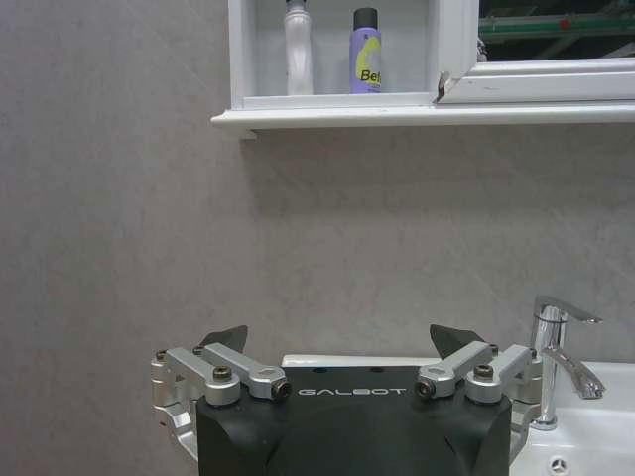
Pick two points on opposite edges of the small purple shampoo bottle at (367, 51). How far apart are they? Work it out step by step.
Physical span ≈ 4.1 cm
Opposite edges: (350, 51), (380, 51)
Span in pixels = 380 − 350 = 30 px
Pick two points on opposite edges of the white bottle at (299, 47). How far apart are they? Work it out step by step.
Physical span ≈ 3.5 cm
Opposite edges: (286, 47), (311, 47)
Span in pixels = 311 − 286 = 25 px
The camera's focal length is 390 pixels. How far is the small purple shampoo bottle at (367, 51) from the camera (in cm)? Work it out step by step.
Distance = focal length × physical span / span in pixels = 390 × 4.1 / 30 = 53.3 cm
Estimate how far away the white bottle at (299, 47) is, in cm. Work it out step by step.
Distance = focal length × physical span / span in pixels = 390 × 3.5 / 25 = 54.6 cm
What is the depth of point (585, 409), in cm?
58.1
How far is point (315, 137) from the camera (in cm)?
62.1
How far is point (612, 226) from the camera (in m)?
0.60
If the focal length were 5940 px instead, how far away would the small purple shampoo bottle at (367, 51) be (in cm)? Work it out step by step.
Distance = focal length × physical span / span in pixels = 5940 × 4.1 / 30 = 811.8 cm
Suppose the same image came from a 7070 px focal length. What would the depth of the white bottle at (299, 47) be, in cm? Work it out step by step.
Distance = focal length × physical span / span in pixels = 7070 × 3.5 / 25 = 989.8 cm
